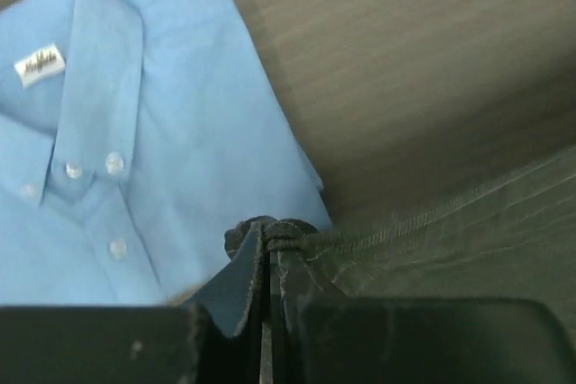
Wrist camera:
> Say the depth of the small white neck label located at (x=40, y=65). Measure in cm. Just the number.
30.1
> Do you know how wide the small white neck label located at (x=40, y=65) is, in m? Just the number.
0.019
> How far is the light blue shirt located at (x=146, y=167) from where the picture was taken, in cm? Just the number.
29.7
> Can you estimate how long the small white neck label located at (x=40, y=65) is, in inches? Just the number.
1.4
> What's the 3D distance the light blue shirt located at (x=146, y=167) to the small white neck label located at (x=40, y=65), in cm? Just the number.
10.3
